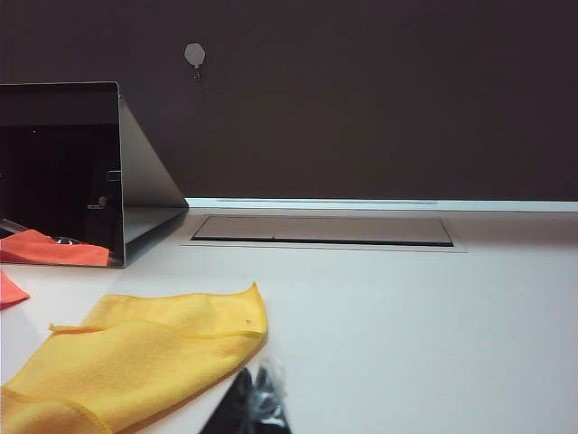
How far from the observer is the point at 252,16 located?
592 mm

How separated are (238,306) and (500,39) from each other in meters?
0.502

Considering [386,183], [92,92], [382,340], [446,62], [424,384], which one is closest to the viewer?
[424,384]

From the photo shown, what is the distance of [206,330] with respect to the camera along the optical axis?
0.392 m

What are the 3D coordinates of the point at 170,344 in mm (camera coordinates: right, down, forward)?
(-108, 112, 359)

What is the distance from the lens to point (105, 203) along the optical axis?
52.2 centimetres

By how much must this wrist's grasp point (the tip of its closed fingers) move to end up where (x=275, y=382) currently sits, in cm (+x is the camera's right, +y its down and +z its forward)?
(-0.6, 9.9, 24.2)

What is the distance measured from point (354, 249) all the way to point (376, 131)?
0.652 ft

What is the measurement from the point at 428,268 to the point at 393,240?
83mm

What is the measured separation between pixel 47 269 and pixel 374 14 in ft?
1.819

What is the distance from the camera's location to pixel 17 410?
261mm

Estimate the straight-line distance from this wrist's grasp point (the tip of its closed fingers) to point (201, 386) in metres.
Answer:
0.259

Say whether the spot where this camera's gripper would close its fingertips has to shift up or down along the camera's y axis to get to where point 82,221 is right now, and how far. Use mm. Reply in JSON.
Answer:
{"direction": "up", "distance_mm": 30}

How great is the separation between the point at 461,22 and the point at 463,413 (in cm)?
49.9

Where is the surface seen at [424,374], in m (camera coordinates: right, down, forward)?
(0.107, 0.131, 0.340)

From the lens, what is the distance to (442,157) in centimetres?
64.4

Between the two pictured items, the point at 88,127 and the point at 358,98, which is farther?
the point at 358,98

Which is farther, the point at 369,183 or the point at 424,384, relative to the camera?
the point at 369,183

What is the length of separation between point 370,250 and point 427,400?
0.257 metres

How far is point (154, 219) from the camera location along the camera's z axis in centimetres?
63.3

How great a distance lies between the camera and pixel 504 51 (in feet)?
1.887

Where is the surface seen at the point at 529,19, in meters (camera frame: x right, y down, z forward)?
(0.318, -0.265, 0.555)

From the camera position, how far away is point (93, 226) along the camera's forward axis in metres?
0.529

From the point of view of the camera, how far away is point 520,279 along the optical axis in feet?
1.551

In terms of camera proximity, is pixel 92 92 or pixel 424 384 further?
pixel 92 92

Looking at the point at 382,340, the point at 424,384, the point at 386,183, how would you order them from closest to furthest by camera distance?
1. the point at 424,384
2. the point at 382,340
3. the point at 386,183

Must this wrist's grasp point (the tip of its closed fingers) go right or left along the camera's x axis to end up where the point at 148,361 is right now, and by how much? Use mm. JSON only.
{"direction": "left", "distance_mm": 111}
